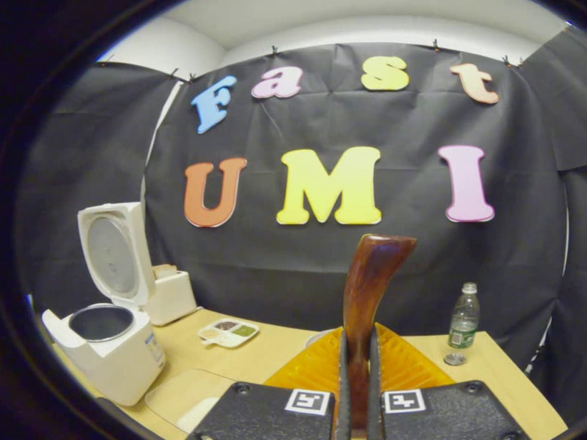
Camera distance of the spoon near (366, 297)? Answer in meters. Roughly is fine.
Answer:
0.11m.
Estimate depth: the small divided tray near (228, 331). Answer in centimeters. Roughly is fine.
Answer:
61cm.
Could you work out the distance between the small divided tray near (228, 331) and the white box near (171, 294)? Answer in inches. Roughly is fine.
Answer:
11in.
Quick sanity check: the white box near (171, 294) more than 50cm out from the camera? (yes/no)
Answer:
Yes.
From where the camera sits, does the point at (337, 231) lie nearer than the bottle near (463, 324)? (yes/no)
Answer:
No.
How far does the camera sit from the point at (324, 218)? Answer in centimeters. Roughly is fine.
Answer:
76cm.
